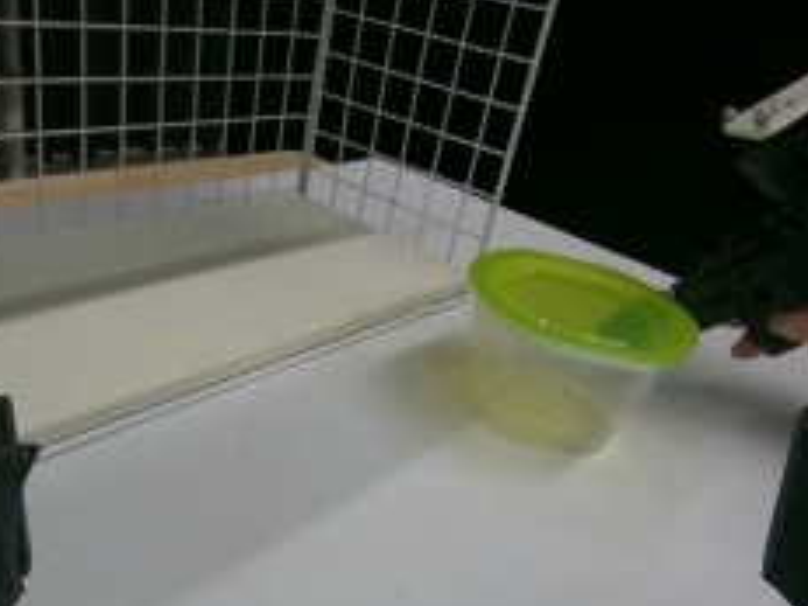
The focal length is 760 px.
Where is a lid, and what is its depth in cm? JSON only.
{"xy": [585, 306], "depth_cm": 39.1}
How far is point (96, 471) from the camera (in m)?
0.28
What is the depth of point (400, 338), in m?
0.42
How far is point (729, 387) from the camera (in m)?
0.44
